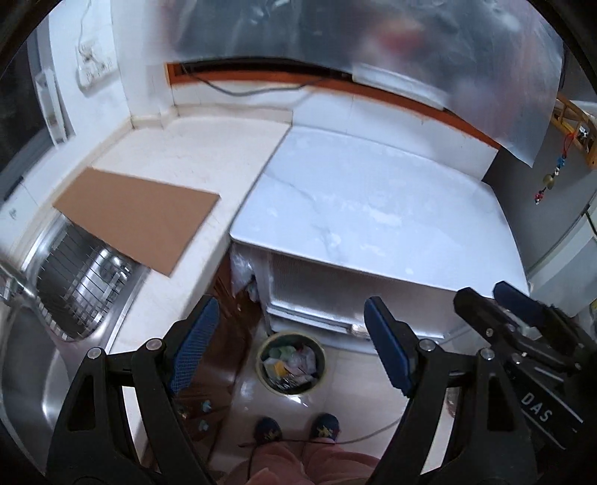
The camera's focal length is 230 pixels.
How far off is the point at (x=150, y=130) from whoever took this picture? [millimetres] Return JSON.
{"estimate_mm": 629}
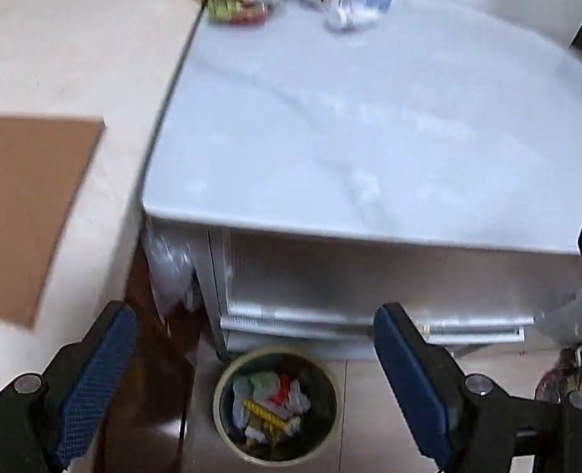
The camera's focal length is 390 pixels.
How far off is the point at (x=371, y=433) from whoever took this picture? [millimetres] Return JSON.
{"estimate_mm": 935}
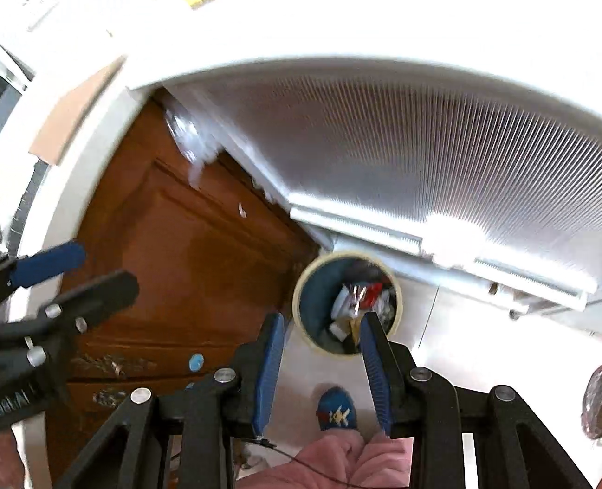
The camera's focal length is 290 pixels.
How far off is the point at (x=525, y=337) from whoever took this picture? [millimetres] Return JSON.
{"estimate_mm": 602}
